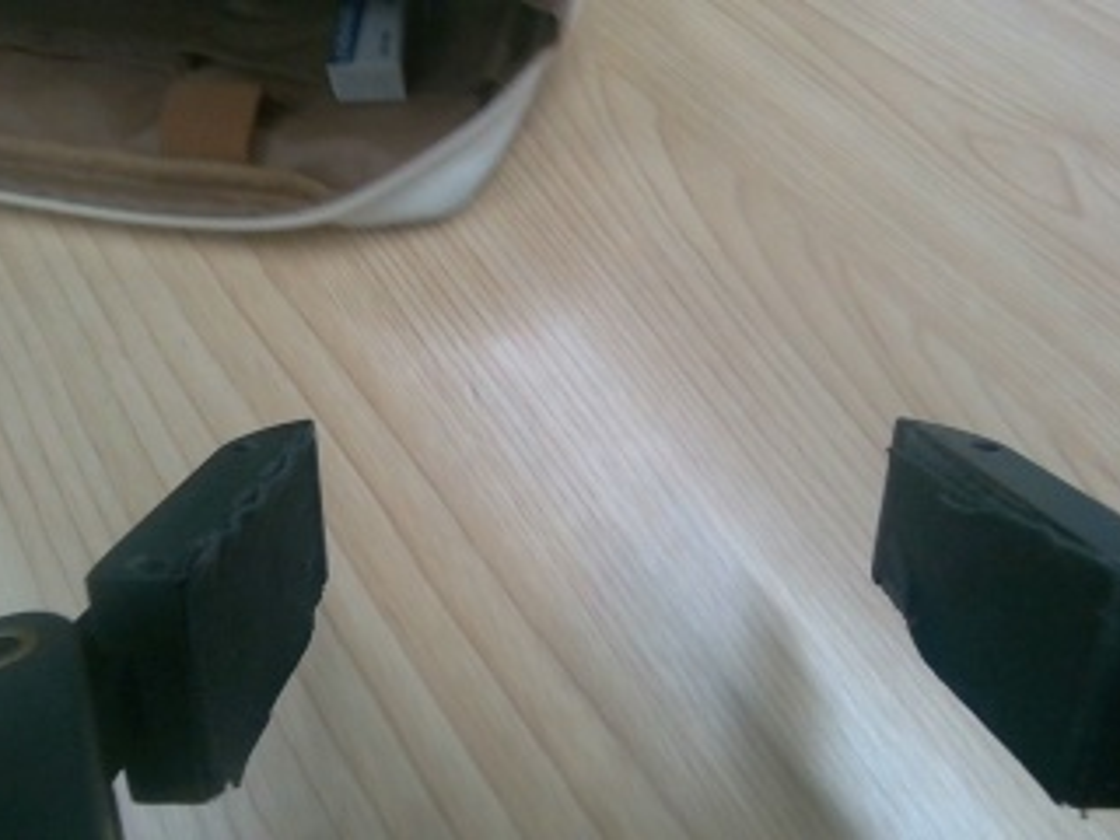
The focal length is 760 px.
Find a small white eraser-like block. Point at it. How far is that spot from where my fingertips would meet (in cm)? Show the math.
Where the fingertips would meet: pixel (594, 463), depth ~ 11.2 cm
Small white eraser-like block: pixel (369, 54), depth ~ 18.3 cm
Forward = object depth - fingertip depth = 18.3 - 11.2 = 7.1 cm
Right of the fingertips ~ -4.9 cm
Down from the fingertips ~ -9.4 cm
Total distance = sqrt(forward**2 + right**2 + down**2) = sqrt(7.1**2 + (-4.9)**2 + (-9.4)**2) = 12.8 cm
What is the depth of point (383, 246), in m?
0.18
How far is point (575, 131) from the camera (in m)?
0.19
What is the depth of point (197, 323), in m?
0.18
